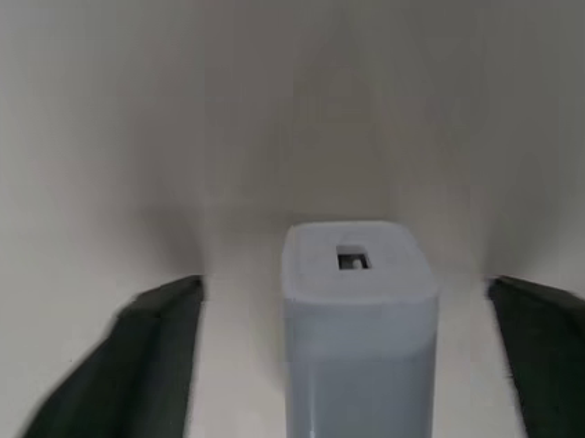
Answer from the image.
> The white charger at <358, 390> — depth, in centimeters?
7.9
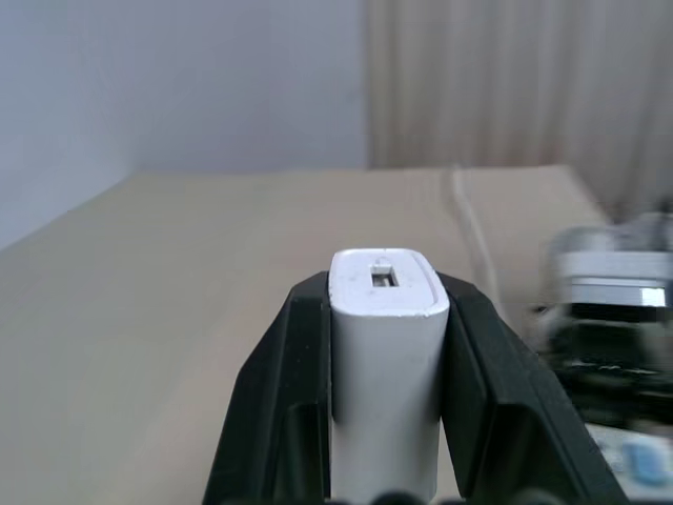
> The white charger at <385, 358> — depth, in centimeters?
7.4
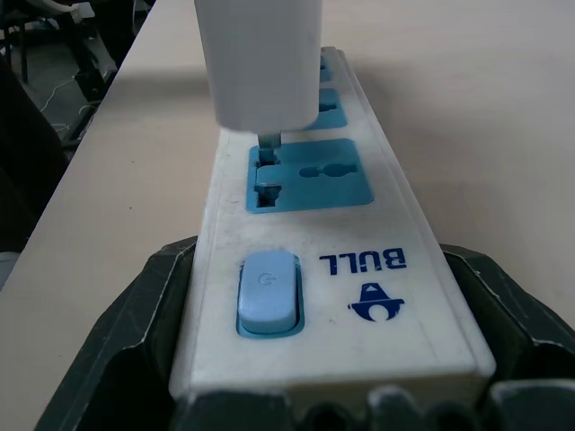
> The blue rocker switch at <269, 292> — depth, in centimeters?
6.6
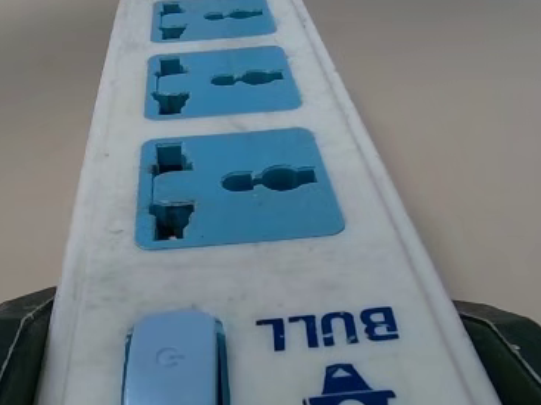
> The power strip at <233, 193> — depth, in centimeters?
9.7
